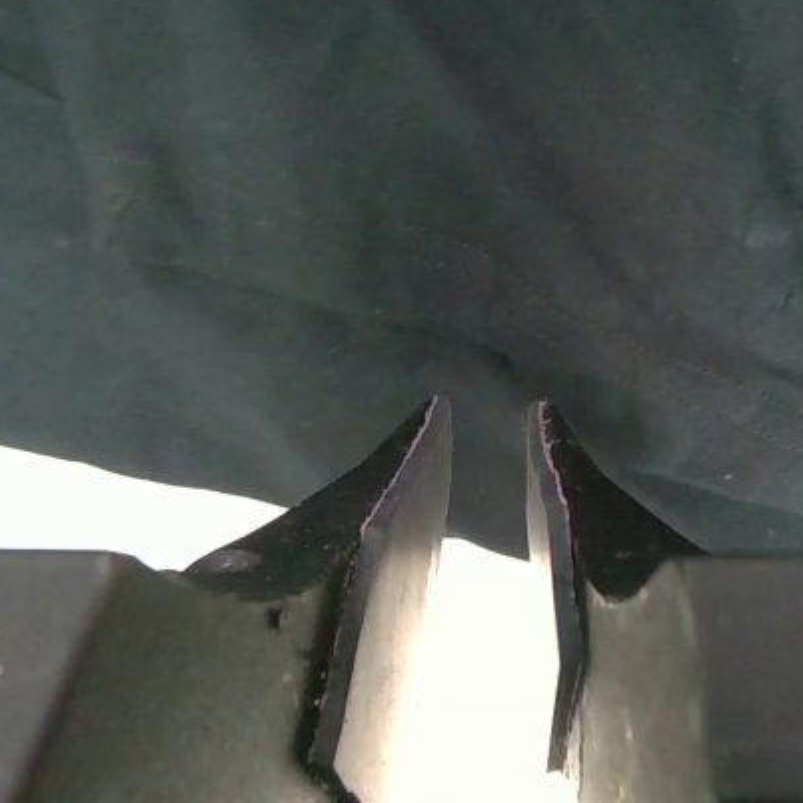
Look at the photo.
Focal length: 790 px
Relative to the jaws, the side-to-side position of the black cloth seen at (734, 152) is two inches right.
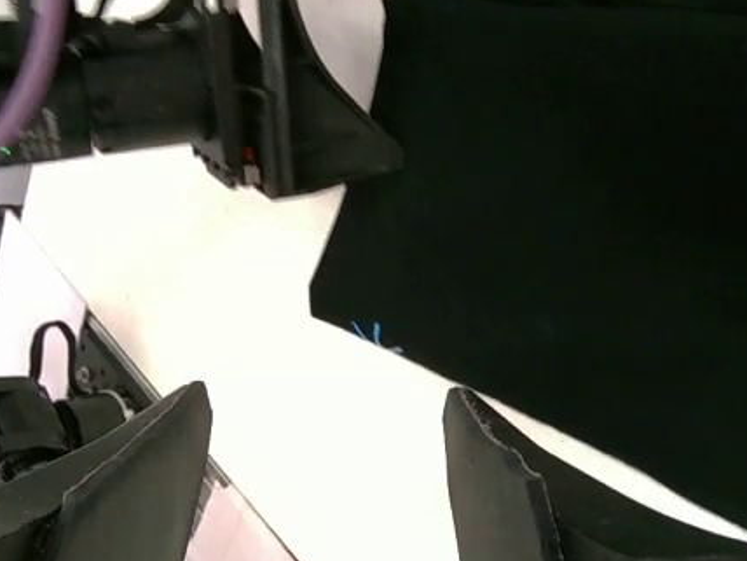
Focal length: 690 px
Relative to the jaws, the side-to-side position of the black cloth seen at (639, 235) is five inches right.
